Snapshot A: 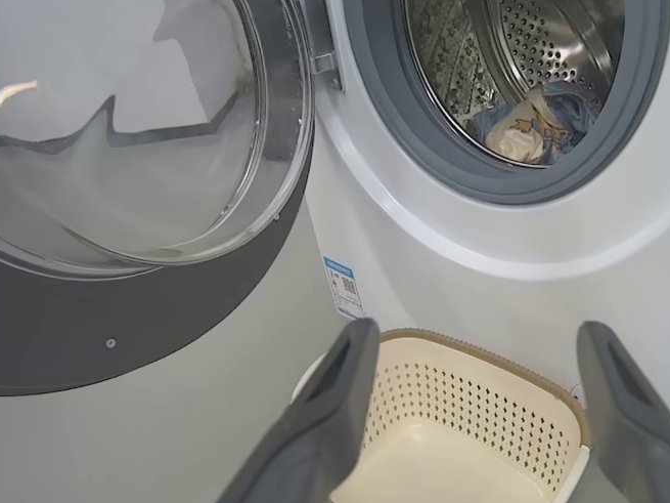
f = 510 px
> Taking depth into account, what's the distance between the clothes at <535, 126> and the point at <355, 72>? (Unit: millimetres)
around 220 mm
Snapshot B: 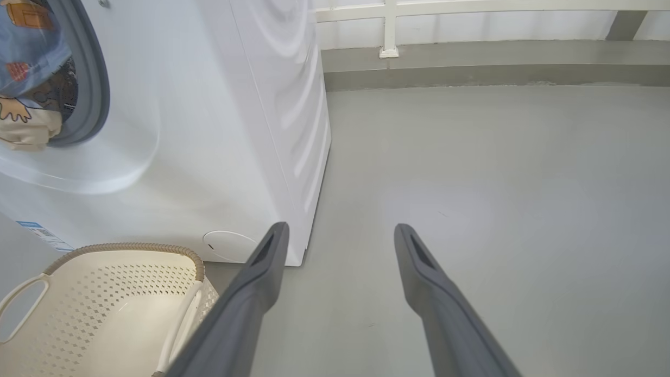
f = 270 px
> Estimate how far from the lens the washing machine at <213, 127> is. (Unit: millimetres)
around 267 mm
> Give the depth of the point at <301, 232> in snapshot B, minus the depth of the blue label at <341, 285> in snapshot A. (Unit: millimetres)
-304 mm
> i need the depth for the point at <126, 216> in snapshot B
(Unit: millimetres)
around 407 mm
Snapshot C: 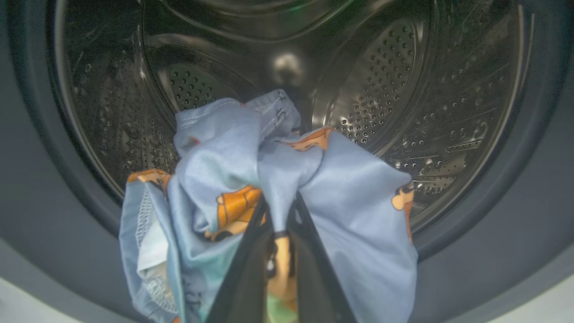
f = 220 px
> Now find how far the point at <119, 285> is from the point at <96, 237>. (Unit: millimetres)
around 35 mm
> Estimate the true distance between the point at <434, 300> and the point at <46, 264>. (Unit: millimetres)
around 234 mm
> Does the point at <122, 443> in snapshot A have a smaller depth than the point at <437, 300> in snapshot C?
no
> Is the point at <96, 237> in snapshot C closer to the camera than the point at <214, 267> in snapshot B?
yes
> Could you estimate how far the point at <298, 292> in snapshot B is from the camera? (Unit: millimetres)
around 456 mm
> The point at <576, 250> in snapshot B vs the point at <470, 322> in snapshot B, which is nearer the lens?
the point at <470, 322> in snapshot B
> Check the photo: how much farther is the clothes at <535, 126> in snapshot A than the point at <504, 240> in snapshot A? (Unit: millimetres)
around 76 mm
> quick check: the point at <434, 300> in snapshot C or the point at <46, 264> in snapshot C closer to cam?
the point at <46, 264> in snapshot C
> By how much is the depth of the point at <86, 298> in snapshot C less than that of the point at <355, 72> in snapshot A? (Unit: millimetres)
421 mm
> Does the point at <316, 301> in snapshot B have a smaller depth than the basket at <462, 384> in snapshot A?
yes
